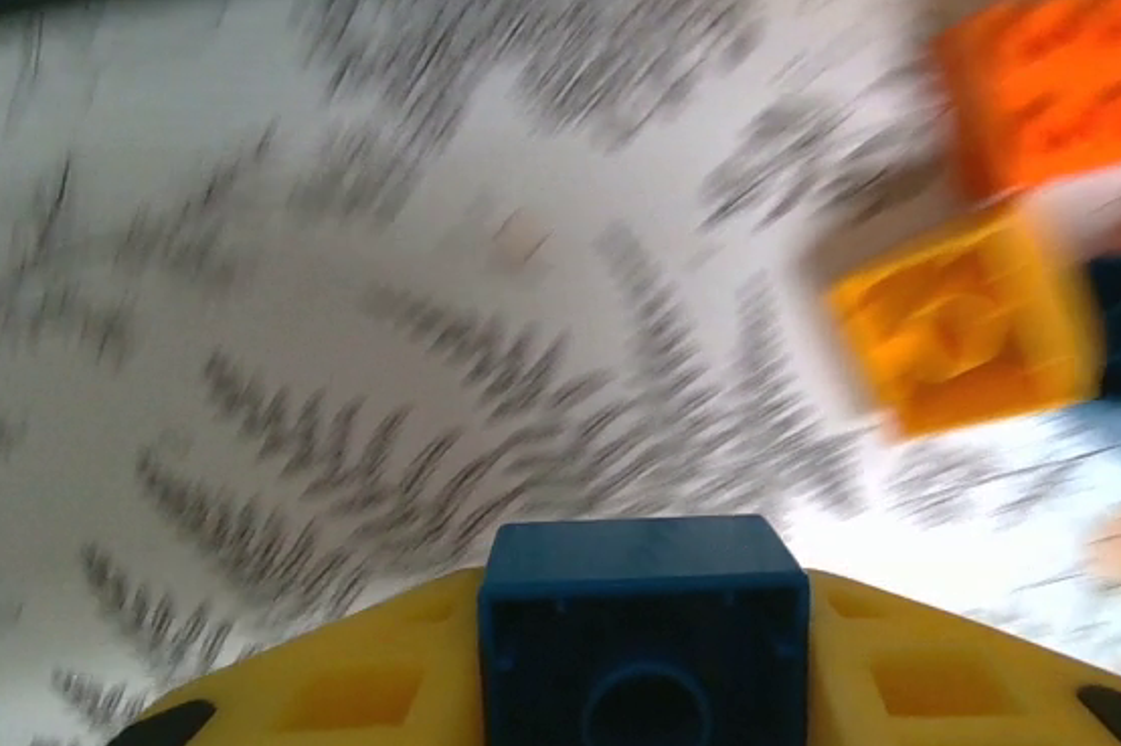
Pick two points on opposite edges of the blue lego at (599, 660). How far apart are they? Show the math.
Real size ≈ 3.0 cm
Edge pixels: (480, 660), (808, 660)
Apparent size = 808 − 480 = 328 px
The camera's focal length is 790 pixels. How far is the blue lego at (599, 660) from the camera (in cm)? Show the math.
Depth = focal length × real size / apparent size = 790 × 3.0 / 328 = 7.2 cm
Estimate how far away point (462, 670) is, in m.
0.069
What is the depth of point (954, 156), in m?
0.150
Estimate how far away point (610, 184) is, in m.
0.143
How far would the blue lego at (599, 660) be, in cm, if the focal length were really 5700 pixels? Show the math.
Depth = focal length × real size / apparent size = 5700 × 3.0 / 328 = 52.1 cm
